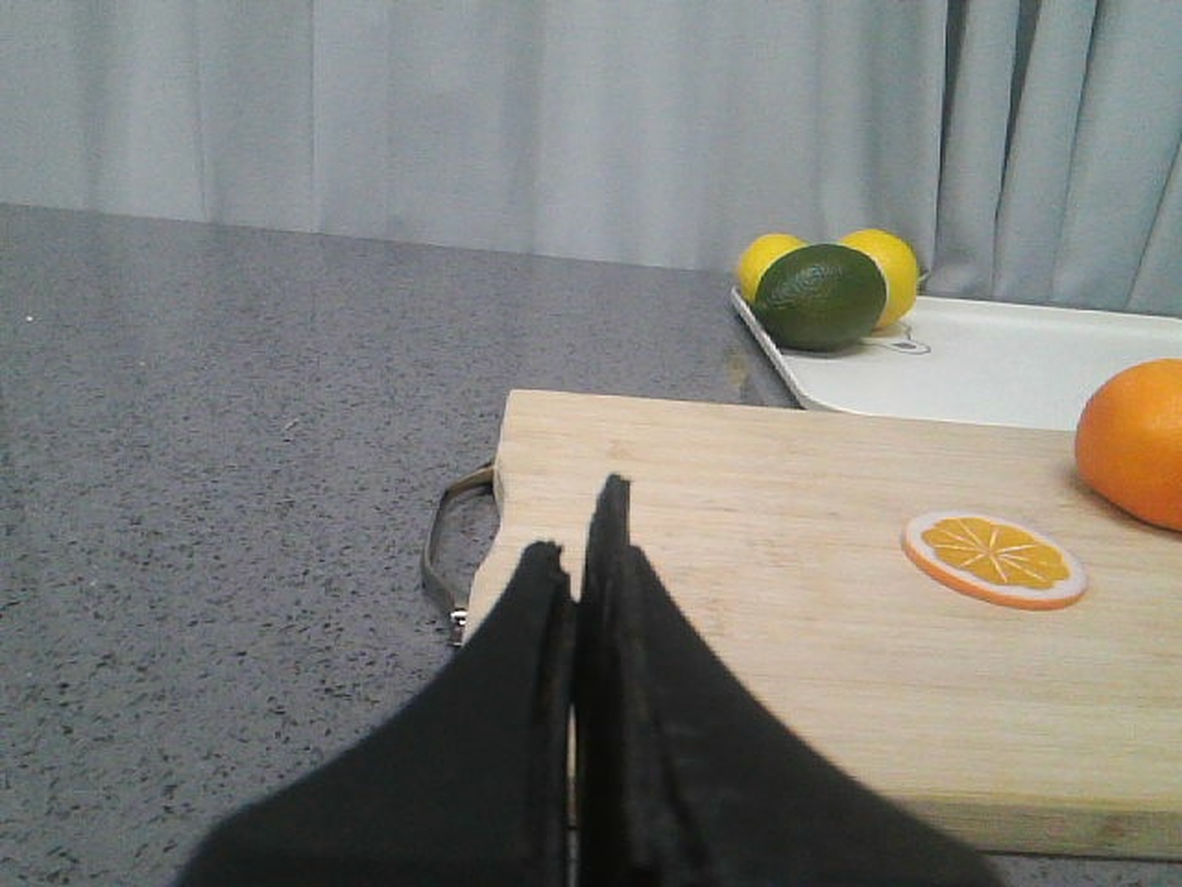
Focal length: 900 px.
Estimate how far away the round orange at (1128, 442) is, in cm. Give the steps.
Physical size: about 5.7 cm
Edge pixels: (1128, 368), (1128, 512)
Apparent size = 512 - 368 = 144 px
Distance from the camera = focal length * physical size / apparent size = 900 * 5.7 / 144 = 35.6 cm
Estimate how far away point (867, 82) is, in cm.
72.4
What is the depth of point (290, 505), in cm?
33.2
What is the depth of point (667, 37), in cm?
71.2
